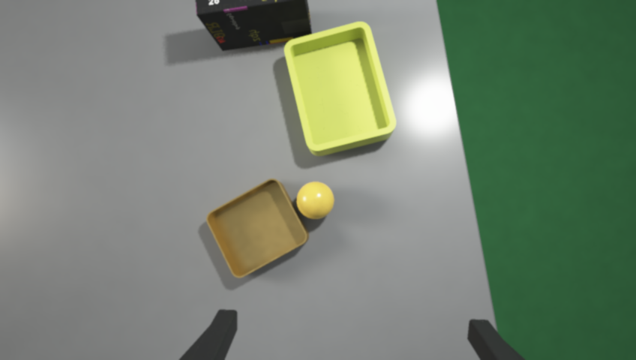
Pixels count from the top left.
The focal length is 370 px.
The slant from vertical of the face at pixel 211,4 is 90 degrees.
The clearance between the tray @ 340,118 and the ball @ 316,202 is 3 cm.
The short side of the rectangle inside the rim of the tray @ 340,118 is 9 cm.
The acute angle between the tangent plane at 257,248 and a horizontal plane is 0 degrees.
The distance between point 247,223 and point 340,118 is 17 cm.
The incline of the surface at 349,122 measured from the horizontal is 0 degrees.
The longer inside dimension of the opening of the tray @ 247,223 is 9 cm.
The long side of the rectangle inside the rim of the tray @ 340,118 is 12 cm.
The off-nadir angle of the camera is 9 degrees.
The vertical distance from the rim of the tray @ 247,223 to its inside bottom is 2 cm.
